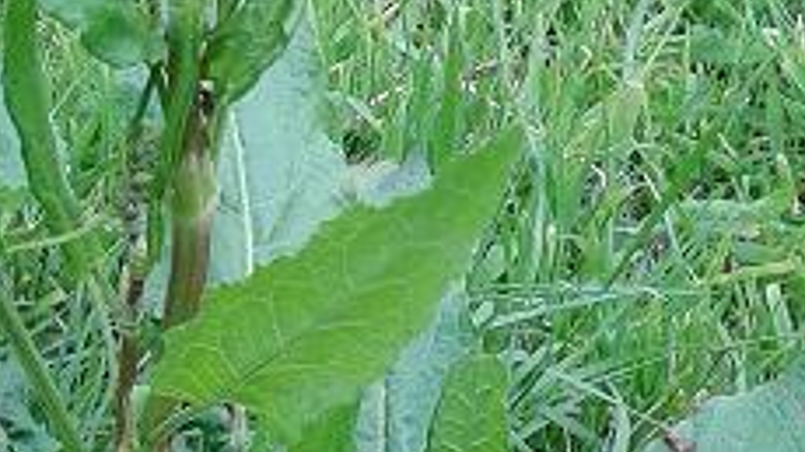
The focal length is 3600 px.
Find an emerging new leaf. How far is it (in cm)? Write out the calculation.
Position in the image: (337, 299)
Opposite edges: (166, 401), (516, 152)
Span in the image = sqrt((516 - 166)^2 + (401 - 152)^2) = 430 px
Real span ≈ 10.0 cm
Depth = focal length * real span / span in the image = 3600 * 10.0 / 430 = 83.7 cm
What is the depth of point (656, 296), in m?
1.28
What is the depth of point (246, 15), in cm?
83.9
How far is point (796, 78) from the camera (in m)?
1.45
